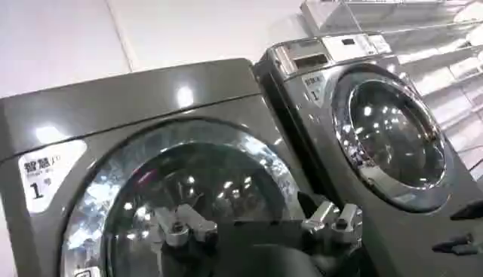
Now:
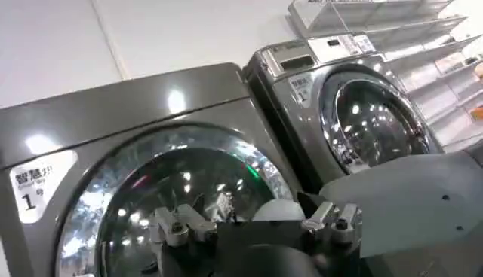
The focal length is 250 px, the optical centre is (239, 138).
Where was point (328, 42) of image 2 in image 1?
[343, 41]
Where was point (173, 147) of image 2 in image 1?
[181, 141]
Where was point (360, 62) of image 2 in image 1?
[374, 62]
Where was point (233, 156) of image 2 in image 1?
[242, 153]
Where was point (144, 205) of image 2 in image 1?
[151, 199]
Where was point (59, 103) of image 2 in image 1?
[70, 93]
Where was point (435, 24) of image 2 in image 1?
[451, 27]
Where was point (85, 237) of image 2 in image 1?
[91, 229]
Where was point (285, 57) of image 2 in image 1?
[299, 55]
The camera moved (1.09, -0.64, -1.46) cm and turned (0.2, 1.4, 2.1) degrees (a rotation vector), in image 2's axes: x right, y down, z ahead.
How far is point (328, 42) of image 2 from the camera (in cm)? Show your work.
In image 1: (343, 41)
Lens distortion: small
Without the rotation = (343, 41) rotated by (-0.2, -1.4, -2.1) degrees = (332, 39)
Disparity in x = 332 - 328 = 4 px, too small to triangulate
Depth by eye ≈ 102.3 cm
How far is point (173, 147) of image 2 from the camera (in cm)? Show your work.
In image 1: (181, 141)
Lens distortion: small
Without the rotation = (181, 141) rotated by (-0.2, -1.4, -2.1) degrees = (175, 144)
Disparity in y = 144 - 147 = -3 px, too small to triangulate
Depth by eye ≈ 60.0 cm
